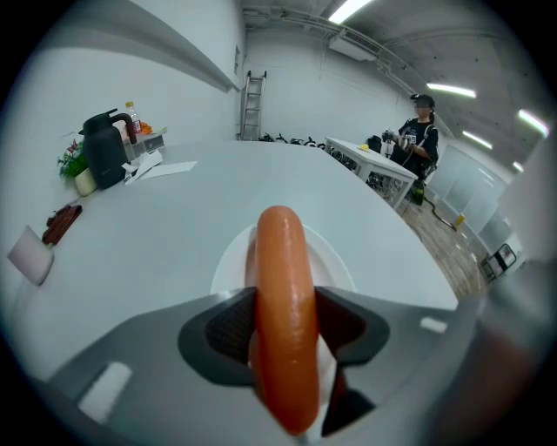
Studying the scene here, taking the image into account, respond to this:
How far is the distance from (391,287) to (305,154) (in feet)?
1.656

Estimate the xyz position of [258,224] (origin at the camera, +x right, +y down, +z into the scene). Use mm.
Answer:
(-19, 1, 112)

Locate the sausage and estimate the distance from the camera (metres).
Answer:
[283,305], 0.073 metres

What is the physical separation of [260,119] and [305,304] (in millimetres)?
3299

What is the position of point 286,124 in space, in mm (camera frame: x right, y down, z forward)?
(132, -2230, 2546)

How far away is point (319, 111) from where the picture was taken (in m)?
2.415

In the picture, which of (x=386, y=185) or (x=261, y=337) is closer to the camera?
(x=261, y=337)

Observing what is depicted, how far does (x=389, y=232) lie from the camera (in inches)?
7.69

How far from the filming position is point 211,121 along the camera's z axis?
1.264m

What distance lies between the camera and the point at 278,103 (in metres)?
2.221

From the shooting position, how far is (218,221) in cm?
16.6

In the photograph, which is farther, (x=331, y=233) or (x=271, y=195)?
(x=271, y=195)

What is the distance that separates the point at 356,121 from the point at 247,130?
8.889 ft

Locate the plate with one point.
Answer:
[335,260]

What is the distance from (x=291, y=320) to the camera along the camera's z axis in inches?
2.70

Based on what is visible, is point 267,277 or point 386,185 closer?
point 267,277

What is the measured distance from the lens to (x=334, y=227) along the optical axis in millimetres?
186

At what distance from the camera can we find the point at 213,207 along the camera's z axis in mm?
185

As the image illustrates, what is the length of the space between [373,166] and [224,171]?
868 millimetres
